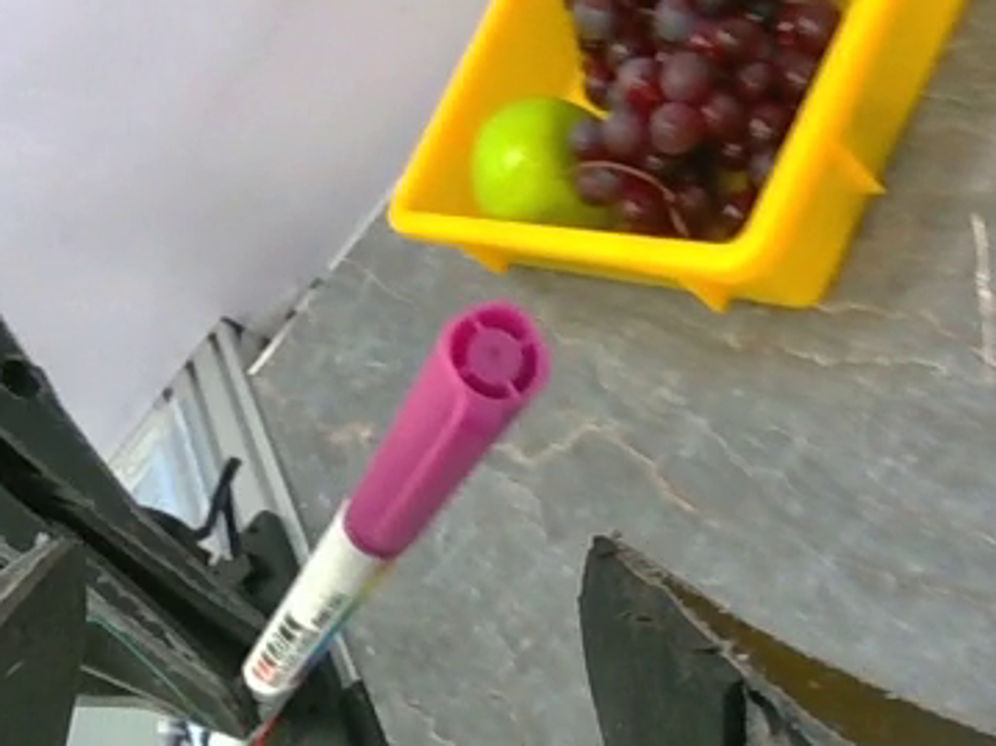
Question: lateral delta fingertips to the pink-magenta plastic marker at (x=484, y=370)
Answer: 1.7 cm right

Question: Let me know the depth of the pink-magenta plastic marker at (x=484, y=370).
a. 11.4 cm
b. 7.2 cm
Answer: a.

